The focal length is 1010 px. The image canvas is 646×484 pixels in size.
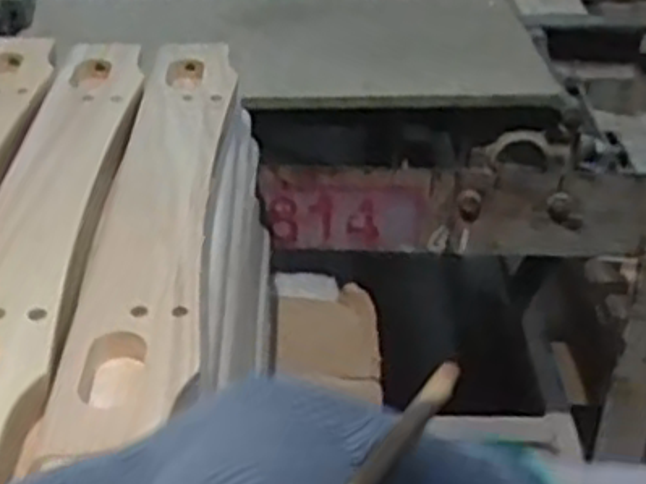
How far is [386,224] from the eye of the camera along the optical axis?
3.570 ft

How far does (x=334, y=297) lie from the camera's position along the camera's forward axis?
1.080m

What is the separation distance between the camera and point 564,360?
1.997 meters

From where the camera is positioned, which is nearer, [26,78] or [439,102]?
[26,78]

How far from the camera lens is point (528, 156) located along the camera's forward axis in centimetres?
104.7

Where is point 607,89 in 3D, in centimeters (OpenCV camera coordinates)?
(37.7, -20.1, 134.2)

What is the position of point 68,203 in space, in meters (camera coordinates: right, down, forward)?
(-0.166, -0.025, 0.653)

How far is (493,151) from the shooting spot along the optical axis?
1058mm

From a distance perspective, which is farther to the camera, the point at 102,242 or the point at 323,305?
the point at 323,305

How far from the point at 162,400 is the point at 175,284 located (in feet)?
0.305

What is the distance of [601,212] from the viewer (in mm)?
1078

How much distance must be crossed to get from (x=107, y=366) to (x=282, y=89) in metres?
0.778

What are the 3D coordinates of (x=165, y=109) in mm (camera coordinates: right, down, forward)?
(-122, -103, 777)

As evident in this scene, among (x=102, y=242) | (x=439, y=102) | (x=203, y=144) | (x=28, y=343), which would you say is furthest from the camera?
(x=439, y=102)

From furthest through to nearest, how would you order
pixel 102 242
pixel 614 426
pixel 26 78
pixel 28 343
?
pixel 614 426, pixel 26 78, pixel 102 242, pixel 28 343

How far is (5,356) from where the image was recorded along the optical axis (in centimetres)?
52.1

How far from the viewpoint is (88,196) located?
0.659 metres

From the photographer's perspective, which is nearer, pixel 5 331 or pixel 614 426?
pixel 5 331

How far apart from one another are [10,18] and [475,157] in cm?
52.0

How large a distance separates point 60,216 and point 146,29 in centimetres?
68.1

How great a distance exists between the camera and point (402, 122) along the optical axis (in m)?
1.179

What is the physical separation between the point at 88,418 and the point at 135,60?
443 millimetres

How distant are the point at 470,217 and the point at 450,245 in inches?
1.74
